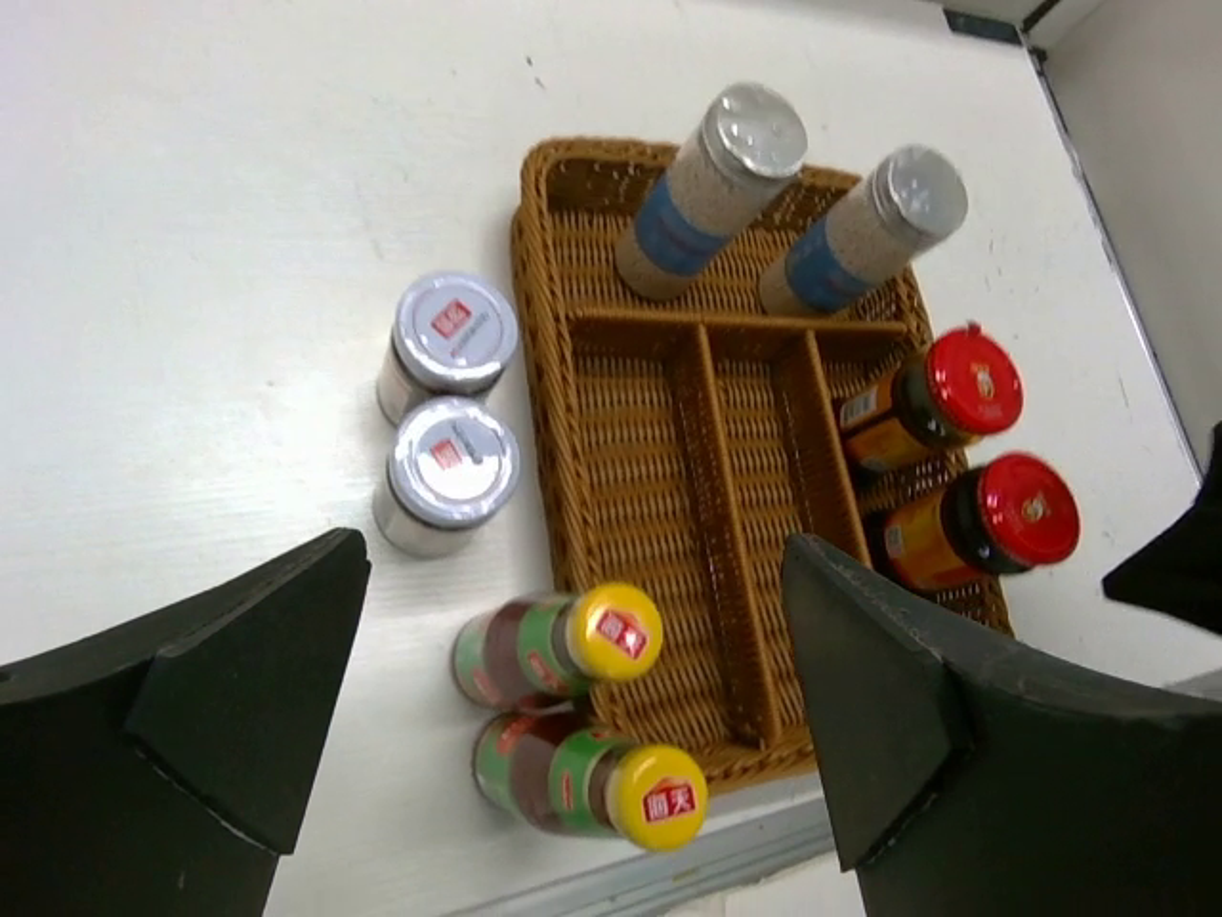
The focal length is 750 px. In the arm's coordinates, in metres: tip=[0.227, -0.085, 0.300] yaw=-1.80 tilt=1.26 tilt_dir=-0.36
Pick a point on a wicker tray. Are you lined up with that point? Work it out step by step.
Wicker tray: pixel (684, 425)
Spot straight below the gripper: (385, 664)
Offset right in the picture ≈ 0.174 m
Offset up in the picture ≈ 0.159 m
Picture right, in the arm's axes = (cos(yaw), sin(yaw)) = (cos(-1.80), sin(-1.80)) = (-0.227, -0.974)
Picture up, in the arm's axes = (-sin(yaw), cos(yaw)) = (0.974, -0.227)
Move = offset right · picture right + offset up · picture up = 0.174 · (-0.227, -0.974) + 0.159 · (0.974, -0.227) = (0.115, -0.206) m
Goal = tip + move = (0.227, -0.085) + (0.115, -0.206) = (0.342, -0.291) m
Distance to move = √(0.115² + (-0.206)²) = 0.236 m
Lined up (within 0.02 m)? 0.236 ≥ 0.02, so no
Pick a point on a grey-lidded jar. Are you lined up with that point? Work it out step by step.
Grey-lidded jar: pixel (451, 463)
Spot straight below the gripper: (385, 664)
Offset right in the picture ≈ 0.010 m
Offset up in the picture ≈ 0.084 m
Picture right, in the arm's axes = (cos(yaw), sin(yaw)) = (cos(-1.80), sin(-1.80)) = (-0.227, -0.974)
Picture up, in the arm's axes = (-sin(yaw), cos(yaw)) = (0.974, -0.227)
Move = offset right · picture right + offset up · picture up = 0.010 · (-0.227, -0.974) + 0.084 · (0.974, -0.227) = (0.080, -0.029) m
Goal = tip + move = (0.227, -0.085) + (0.080, -0.029) = (0.307, -0.114) m
Distance to move = √(0.080² + (-0.029)²) = 0.085 m
Lined up (within 0.02 m)? 0.085 ≥ 0.02, so no
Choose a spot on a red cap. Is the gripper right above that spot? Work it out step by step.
Red cap: pixel (1028, 511)
Spot straight below the gripper: (385, 664)
Offset right in the picture ≈ 0.315 m
Offset up in the picture ≈ 0.082 m
Picture right, in the arm's axes = (cos(yaw), sin(yaw)) = (cos(-1.80), sin(-1.80)) = (-0.227, -0.974)
Picture up, in the arm's axes = (-sin(yaw), cos(yaw)) = (0.974, -0.227)
Move = offset right · picture right + offset up · picture up = 0.315 · (-0.227, -0.974) + 0.082 · (0.974, -0.227) = (0.008, -0.325) m
Goal = tip + move = (0.227, -0.085) + (0.008, -0.325) = (0.235, -0.410) m
Distance to move = √(0.008² + (-0.325)²) = 0.325 m
Lined up (within 0.02 m)? 0.325 ≥ 0.02, so no
